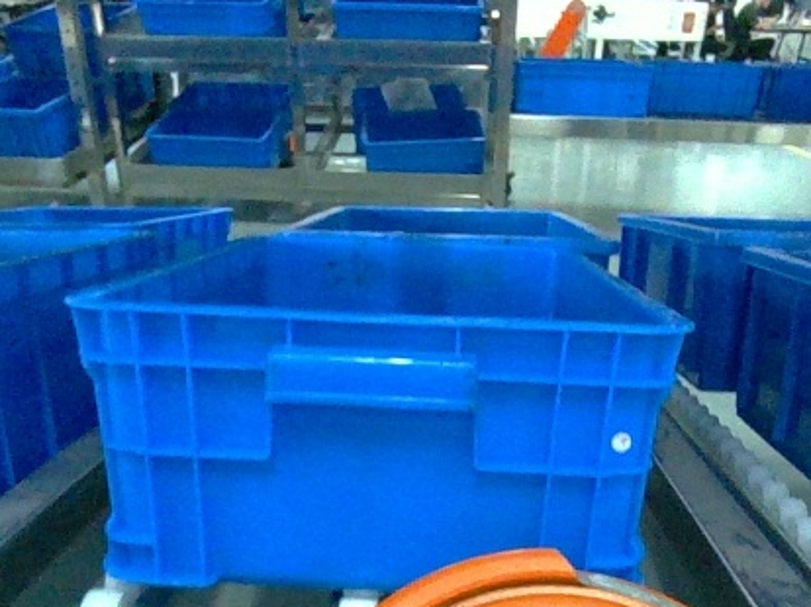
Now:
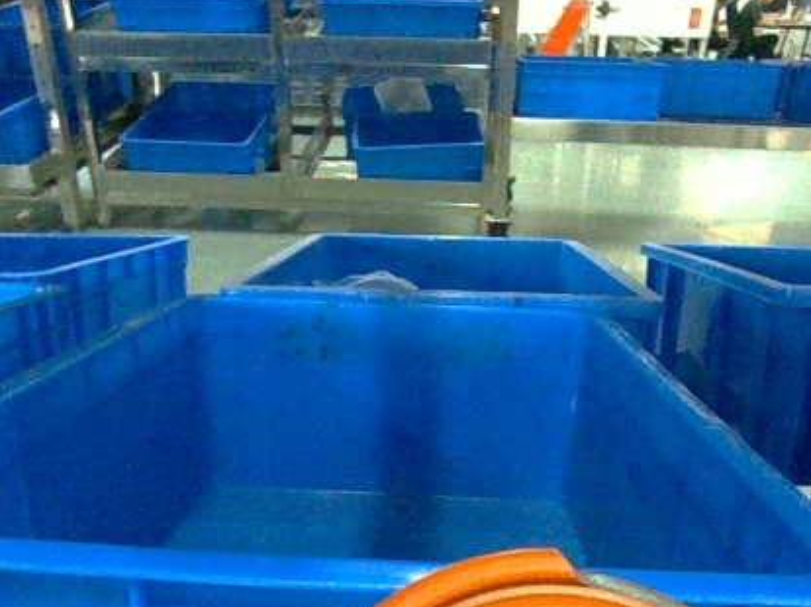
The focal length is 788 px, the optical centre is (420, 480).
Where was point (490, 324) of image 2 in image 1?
[486, 257]
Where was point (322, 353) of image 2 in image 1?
[356, 281]
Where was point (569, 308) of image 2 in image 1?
[546, 246]
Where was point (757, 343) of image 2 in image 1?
[699, 281]
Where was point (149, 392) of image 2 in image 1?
[234, 299]
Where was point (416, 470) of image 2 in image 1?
hidden
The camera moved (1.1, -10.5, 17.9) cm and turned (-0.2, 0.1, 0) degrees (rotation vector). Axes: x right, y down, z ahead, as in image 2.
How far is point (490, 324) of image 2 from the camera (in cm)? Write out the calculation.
Match in image 1: (486, 257)
Lens distortion: small
With the camera's turn undone = (486, 257) rotated by (0.2, -0.1, 0) degrees = (485, 254)
Disparity in y = 254 − 324 = -70 px
Pixels from centre = 254 − 480 = -226 px
Depth = (focal length × move down − pixels from centre × move ahead) / disparity = (788 × (-10.5) − (-226) × 17.9) / (-70) = (-8274 − (-4045.4)) / (-70) = -4228.6 / (-70) = 60.4 cm
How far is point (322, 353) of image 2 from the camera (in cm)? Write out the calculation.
Match in image 1: (356, 281)
Lens distortion: small
With the camera's turn undone = (356, 281) rotated by (0.2, -0.1, 0) degrees = (355, 278)
Disparity in y = 278 − 353 = -75 px
Pixels from centre = 278 − 480 = -202 px
Depth = (focal length × move down − pixels from centre × move ahead) / disparity = (788 × (-10.5) − (-202) × 17.9) / (-75) = (-8274 − (-3615.8)) / (-75) = -4658.2 / (-75) = 62.1 cm
